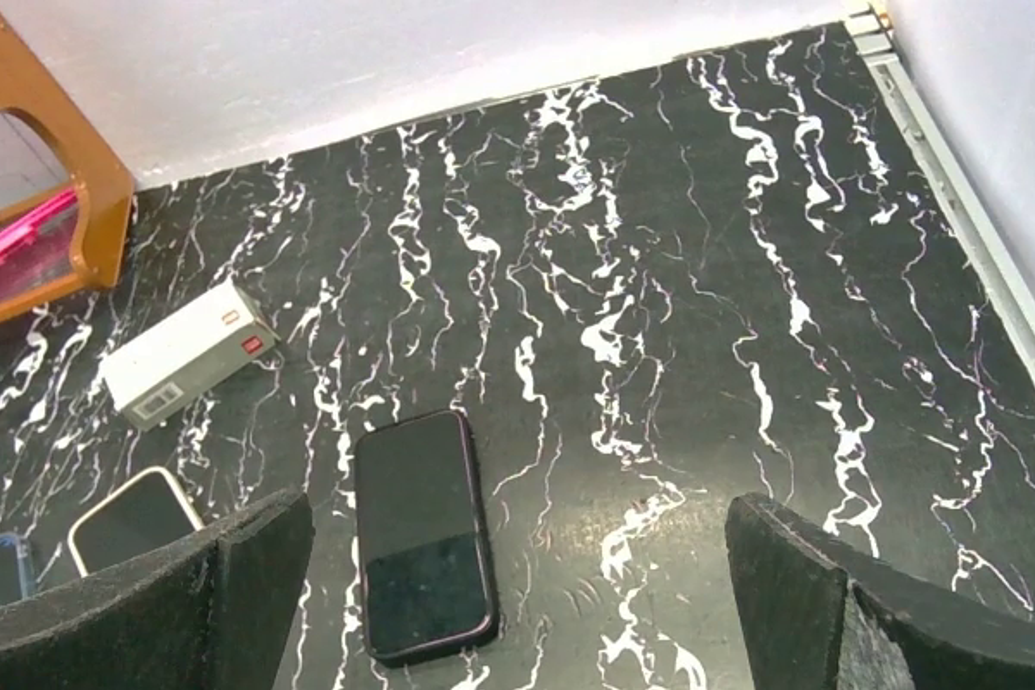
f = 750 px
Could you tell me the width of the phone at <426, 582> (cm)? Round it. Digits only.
8
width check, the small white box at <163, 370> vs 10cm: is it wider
no
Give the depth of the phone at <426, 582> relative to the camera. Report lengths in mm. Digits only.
419
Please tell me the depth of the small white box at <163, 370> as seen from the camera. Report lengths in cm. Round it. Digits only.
52
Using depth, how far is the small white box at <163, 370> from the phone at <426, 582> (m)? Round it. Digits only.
0.26
